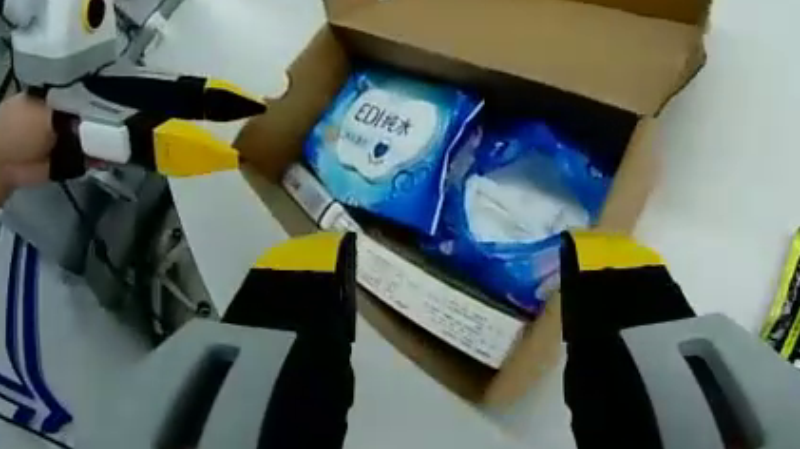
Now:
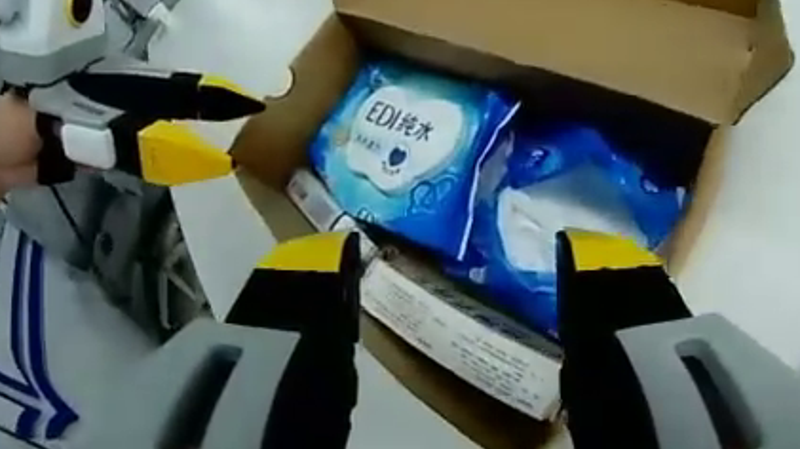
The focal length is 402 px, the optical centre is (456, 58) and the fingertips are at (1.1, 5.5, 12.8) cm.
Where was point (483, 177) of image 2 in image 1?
[454, 166]
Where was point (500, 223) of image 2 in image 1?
[467, 204]
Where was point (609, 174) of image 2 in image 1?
[554, 160]
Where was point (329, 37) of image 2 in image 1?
[322, 46]
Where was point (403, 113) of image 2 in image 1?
[387, 112]
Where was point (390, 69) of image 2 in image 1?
[375, 74]
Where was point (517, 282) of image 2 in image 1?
[479, 252]
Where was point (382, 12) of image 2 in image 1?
[370, 24]
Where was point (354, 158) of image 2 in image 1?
[344, 153]
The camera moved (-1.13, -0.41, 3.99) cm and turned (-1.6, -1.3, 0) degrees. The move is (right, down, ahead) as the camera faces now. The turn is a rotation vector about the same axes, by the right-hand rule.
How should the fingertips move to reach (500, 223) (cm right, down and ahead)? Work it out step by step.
Same point in image 1: (467, 204)
Lens distortion: too large to triangulate
Depth ~ 19.4 cm
Right of the camera ~ 2.3 cm
Down from the camera ~ 8.5 cm
From the fingertips = (right, down, depth) - fingertips = (2.3, 8.5, 19.4) - (1.1, 5.5, 12.8) = (1.2, 3.0, 6.6) cm
Is that point where the fingertips would close? no
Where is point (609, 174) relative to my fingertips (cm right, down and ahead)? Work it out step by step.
Same point in image 1: (554, 160)
Lens distortion: too large to triangulate
Depth ~ 17.2 cm
Right of the camera ~ 7.1 cm
Down from the camera ~ 5.4 cm
From the fingertips = (right, down, depth) - fingertips = (7.1, 5.4, 17.2) - (1.1, 5.5, 12.8) = (6.0, -0.1, 4.4) cm
Is that point where the fingertips would close? no
